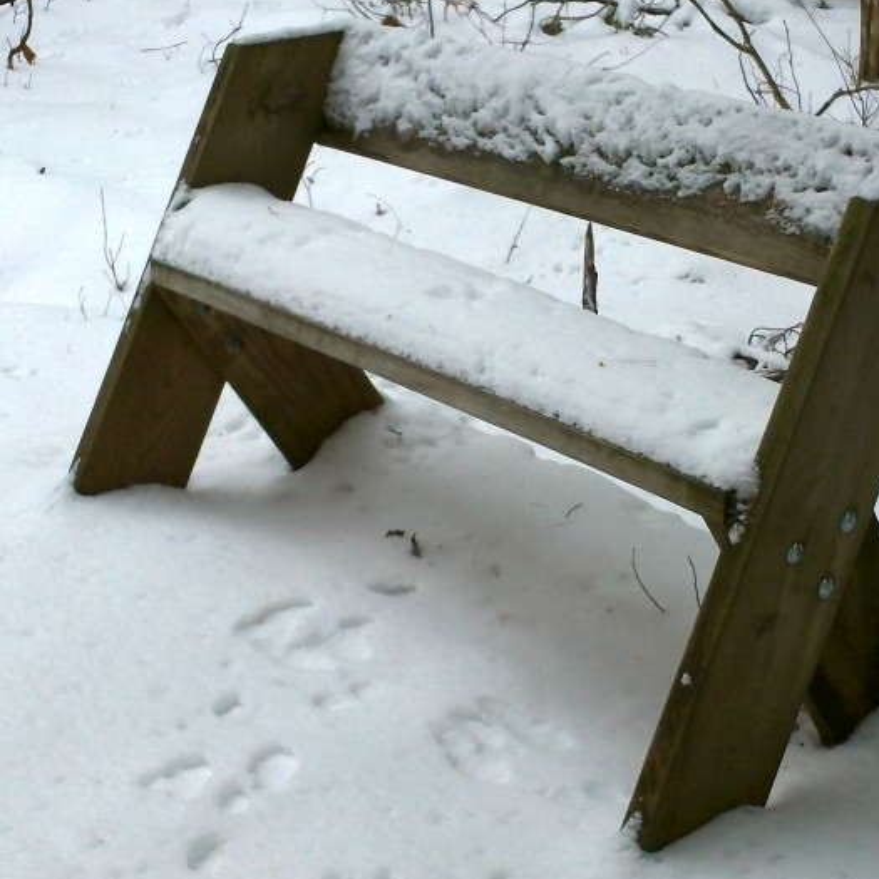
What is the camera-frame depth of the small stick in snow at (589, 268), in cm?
375.5
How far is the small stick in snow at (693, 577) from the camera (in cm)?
243.5
